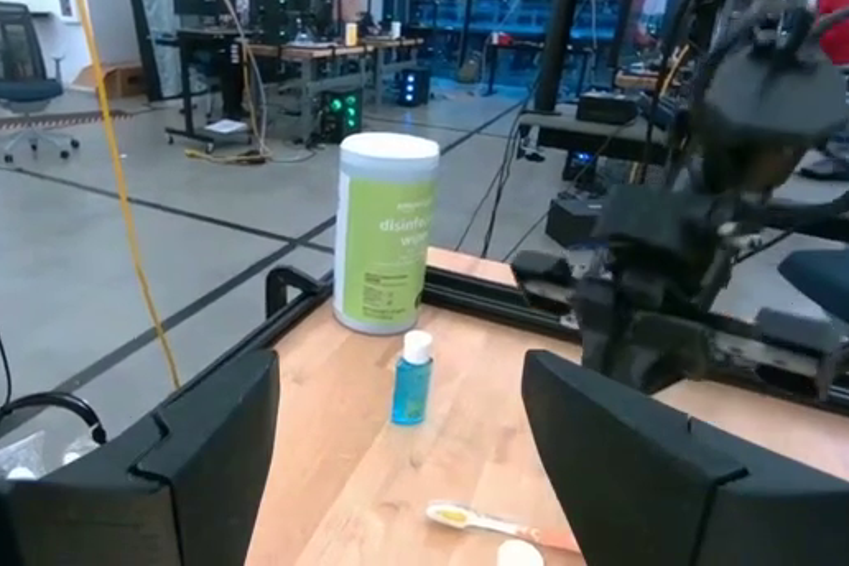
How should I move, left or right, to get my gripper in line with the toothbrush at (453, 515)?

right

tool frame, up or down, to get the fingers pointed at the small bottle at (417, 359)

down

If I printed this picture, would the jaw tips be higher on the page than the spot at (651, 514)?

yes

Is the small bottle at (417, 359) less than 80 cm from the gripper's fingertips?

yes

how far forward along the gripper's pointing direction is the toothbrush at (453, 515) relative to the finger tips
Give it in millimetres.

218 mm

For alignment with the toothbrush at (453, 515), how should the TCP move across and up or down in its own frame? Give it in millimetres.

right: 67 mm, then down: 252 mm

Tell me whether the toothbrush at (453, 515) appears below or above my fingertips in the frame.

below

